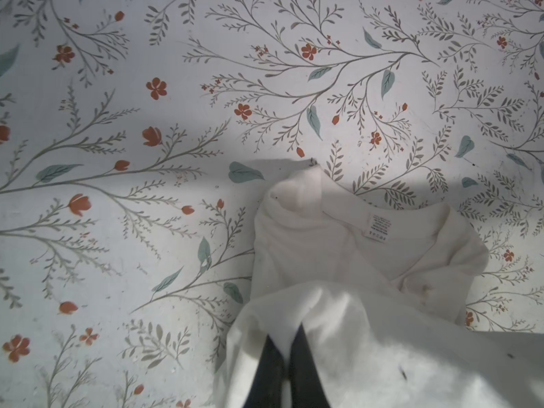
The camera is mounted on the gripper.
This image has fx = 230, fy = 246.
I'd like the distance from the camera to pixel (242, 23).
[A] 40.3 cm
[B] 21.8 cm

B

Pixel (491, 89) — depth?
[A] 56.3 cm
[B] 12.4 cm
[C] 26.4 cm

C

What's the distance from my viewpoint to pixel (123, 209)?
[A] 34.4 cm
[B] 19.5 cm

B

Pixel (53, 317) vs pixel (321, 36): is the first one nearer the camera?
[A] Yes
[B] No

A

